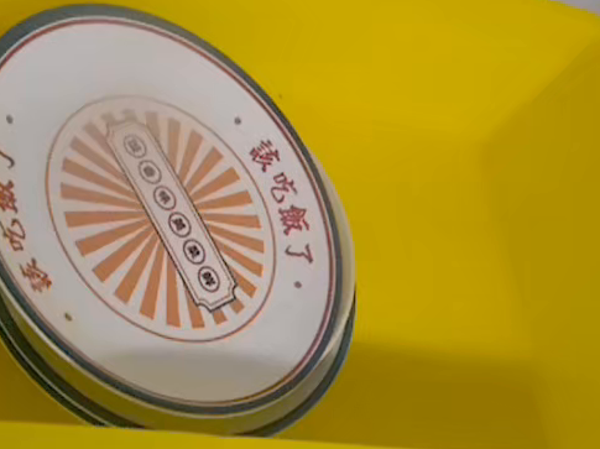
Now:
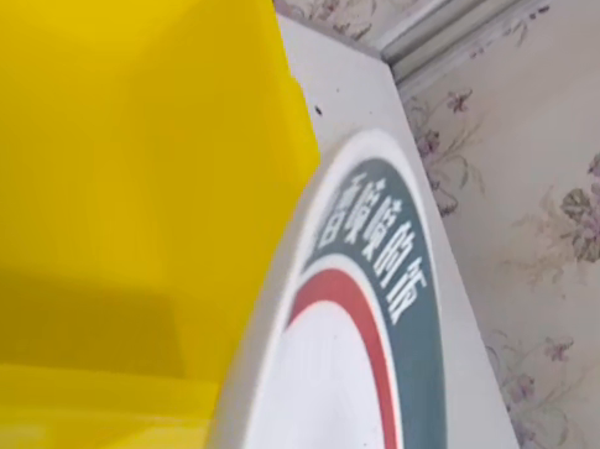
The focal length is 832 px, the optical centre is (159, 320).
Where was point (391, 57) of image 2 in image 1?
out of view
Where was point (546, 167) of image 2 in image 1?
out of view
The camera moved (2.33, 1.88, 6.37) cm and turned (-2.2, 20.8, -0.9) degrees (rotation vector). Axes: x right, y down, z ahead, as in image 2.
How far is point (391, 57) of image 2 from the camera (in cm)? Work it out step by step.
In image 1: out of view, so can't triangulate
Depth ≈ 80.2 cm
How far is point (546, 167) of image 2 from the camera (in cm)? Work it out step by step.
In image 1: out of view, so can't triangulate
Depth ≈ 73.2 cm
